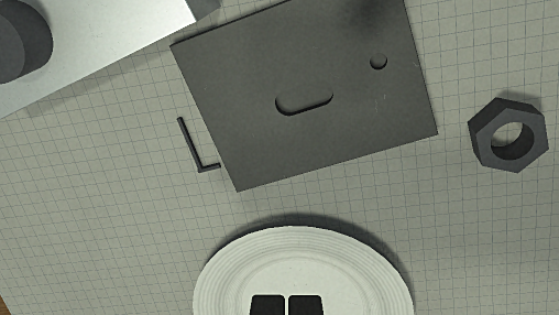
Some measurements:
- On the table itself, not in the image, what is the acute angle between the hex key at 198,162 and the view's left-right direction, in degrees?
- 72°.
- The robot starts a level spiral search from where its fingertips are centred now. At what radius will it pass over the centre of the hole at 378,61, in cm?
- 4 cm.
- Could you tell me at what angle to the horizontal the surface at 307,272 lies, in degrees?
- 0°.
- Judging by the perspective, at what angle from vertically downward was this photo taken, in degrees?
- 26°.
